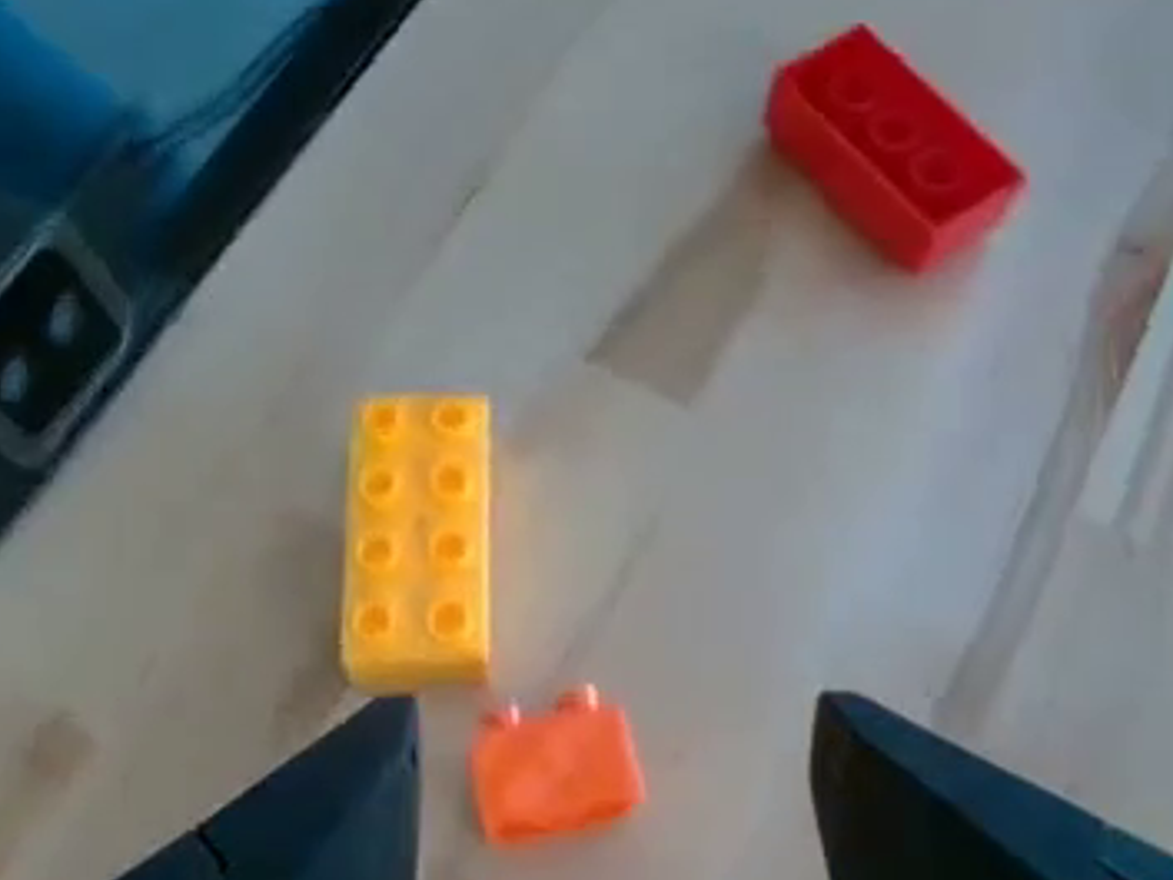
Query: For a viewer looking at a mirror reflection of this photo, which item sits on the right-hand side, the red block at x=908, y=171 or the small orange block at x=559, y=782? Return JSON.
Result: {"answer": "the small orange block"}
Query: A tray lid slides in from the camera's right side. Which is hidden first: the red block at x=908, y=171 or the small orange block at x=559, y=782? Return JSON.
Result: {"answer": "the red block"}
